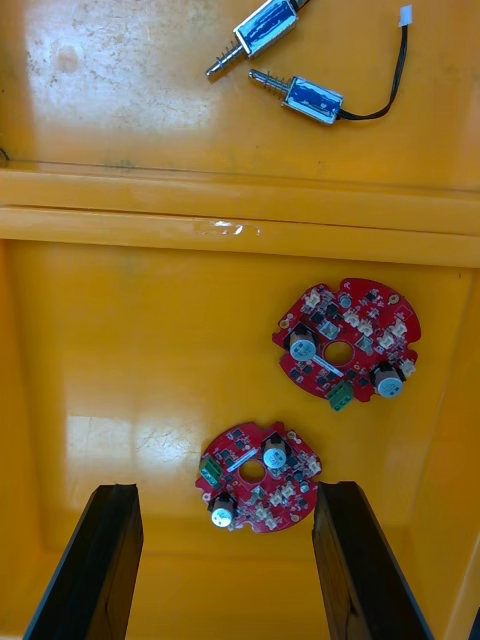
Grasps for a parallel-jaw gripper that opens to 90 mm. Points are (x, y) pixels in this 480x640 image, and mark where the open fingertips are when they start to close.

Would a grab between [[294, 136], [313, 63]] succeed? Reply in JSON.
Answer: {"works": true}

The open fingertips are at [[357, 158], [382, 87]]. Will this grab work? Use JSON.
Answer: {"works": false, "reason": "slips"}

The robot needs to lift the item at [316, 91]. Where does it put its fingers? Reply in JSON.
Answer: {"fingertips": [[302, 141], [325, 68]]}

